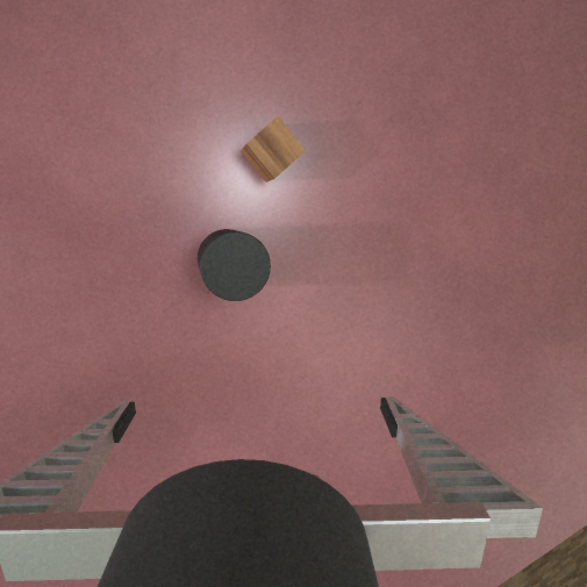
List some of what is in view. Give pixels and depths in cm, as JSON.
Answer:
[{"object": "cylinder", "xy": [234, 264], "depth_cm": 21.7}, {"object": "cube", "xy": [272, 150], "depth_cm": 23.3}]

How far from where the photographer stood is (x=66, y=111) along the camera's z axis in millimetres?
222

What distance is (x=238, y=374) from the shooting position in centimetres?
28.3

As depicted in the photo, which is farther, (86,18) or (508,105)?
(508,105)

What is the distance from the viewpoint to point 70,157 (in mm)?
227

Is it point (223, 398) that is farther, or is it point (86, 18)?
point (223, 398)

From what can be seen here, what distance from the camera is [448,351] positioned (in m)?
0.332

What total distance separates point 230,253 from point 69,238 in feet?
0.351

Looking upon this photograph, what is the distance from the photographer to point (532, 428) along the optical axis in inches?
14.90

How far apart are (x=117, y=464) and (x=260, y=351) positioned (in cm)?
12.7

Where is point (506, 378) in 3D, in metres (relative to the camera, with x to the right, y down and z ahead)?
(0.198, 0.079, 0.357)

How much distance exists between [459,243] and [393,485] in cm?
22.0

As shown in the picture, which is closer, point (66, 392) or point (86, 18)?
point (86, 18)

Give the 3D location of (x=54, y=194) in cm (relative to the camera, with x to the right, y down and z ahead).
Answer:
(-14.6, -6.0, 22.8)

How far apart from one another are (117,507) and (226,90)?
30.1 cm

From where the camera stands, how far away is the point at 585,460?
0.409 meters

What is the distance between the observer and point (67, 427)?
257mm

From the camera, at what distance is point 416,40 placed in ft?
0.891
